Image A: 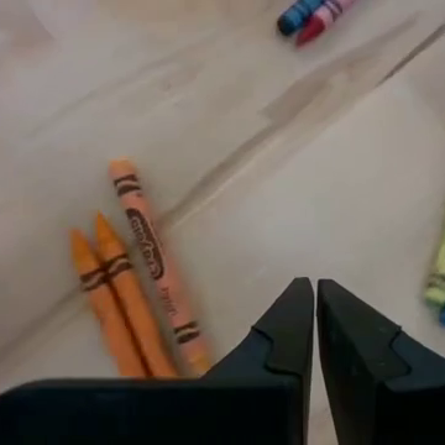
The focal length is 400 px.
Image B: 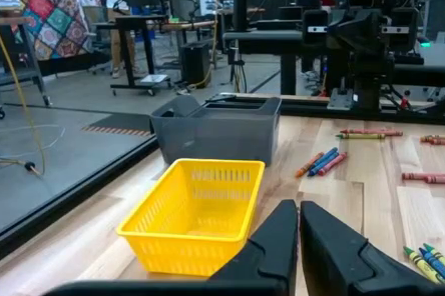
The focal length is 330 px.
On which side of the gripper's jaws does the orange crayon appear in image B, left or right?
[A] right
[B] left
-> [A]
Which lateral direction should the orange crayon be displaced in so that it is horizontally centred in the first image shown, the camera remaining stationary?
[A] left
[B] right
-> [B]
